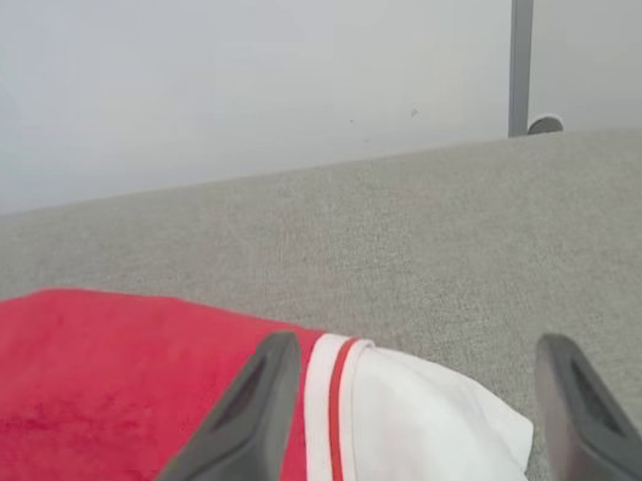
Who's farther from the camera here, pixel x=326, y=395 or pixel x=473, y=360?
pixel x=473, y=360

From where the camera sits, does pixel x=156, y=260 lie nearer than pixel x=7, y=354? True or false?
false

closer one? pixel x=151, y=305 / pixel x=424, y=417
pixel x=424, y=417

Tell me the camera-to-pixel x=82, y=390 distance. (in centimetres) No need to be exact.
approx. 22 centimetres

